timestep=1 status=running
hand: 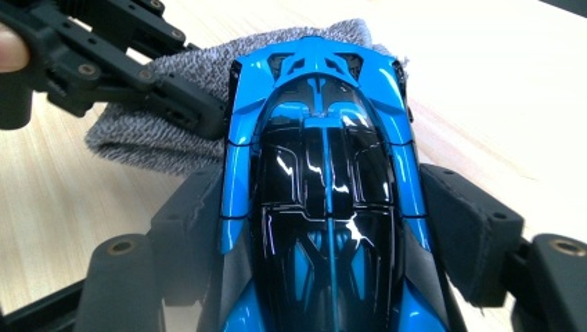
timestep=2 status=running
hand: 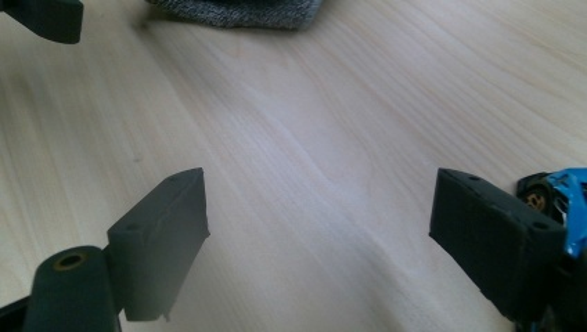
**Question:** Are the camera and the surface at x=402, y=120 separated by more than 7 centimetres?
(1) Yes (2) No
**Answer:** (1) Yes

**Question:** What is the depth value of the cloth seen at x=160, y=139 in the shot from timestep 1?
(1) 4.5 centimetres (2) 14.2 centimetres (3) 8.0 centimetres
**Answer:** (2) 14.2 centimetres

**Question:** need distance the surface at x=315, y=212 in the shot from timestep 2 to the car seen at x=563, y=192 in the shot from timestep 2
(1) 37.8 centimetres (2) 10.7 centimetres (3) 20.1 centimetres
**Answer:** (2) 10.7 centimetres

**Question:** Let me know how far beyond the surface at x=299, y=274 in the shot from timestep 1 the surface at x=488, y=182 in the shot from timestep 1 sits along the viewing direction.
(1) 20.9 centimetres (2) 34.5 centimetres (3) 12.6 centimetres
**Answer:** (3) 12.6 centimetres

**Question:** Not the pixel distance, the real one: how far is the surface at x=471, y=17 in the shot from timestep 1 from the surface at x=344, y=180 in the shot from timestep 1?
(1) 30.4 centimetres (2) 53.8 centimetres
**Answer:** (1) 30.4 centimetres

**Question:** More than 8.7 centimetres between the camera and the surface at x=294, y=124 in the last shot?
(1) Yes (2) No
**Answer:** (1) Yes

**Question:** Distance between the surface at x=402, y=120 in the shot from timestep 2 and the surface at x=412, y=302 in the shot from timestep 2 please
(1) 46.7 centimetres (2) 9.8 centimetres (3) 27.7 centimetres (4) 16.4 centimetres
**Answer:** (2) 9.8 centimetres

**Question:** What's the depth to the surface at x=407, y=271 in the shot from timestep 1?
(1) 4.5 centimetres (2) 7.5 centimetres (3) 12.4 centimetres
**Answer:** (2) 7.5 centimetres

